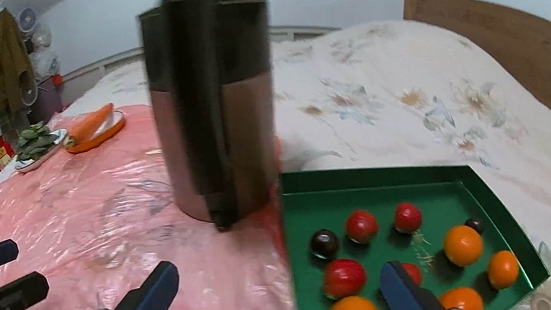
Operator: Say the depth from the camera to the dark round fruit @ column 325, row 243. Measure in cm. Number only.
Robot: 21.2
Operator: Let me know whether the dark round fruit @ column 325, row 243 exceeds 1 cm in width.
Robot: Yes.
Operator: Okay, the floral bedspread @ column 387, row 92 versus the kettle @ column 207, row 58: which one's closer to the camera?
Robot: kettle
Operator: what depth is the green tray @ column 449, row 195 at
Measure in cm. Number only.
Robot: 29.1
